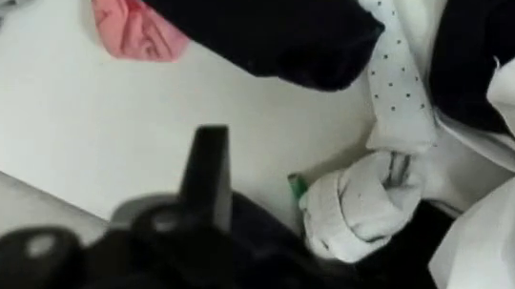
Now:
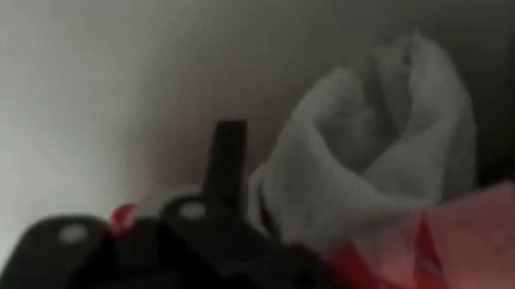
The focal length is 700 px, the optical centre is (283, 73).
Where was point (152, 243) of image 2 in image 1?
on the gripper
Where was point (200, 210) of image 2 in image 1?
on the gripper
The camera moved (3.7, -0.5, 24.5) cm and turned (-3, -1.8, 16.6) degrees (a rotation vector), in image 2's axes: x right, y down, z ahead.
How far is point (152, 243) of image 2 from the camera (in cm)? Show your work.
In image 1: it moves with the camera, so can't triangulate
Estimated depth ≈ 11.6 cm
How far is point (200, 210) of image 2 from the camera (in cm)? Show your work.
In image 1: it moves with the camera, so can't triangulate
Estimated depth ≈ 11.8 cm
